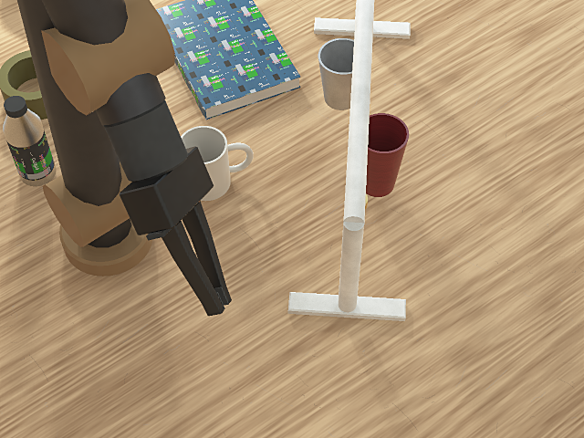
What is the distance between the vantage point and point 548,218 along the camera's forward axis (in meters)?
1.48

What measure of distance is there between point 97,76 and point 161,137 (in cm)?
9.8

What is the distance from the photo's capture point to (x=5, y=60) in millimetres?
1664

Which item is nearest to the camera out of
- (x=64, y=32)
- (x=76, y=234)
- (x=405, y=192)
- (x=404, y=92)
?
(x=64, y=32)

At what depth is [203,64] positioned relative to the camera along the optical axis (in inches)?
63.87

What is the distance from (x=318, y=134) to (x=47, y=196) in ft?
1.43

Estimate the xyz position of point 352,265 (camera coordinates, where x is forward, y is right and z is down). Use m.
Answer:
(1.277, 0.077, 0.058)

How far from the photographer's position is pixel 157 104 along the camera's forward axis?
1.07m

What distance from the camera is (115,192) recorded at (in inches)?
52.21

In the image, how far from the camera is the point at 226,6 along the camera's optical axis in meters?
1.70

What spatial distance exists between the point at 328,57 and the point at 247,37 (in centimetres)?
23.6

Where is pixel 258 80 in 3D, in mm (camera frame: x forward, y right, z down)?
(1601, -53, -219)

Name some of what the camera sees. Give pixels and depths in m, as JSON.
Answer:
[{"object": "cup", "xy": [333, 81], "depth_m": 1.433}]

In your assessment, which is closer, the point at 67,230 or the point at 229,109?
the point at 67,230

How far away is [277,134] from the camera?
157.1 cm

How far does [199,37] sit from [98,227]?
456 millimetres

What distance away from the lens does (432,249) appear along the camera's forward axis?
144.7 cm

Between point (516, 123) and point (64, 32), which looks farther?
point (516, 123)
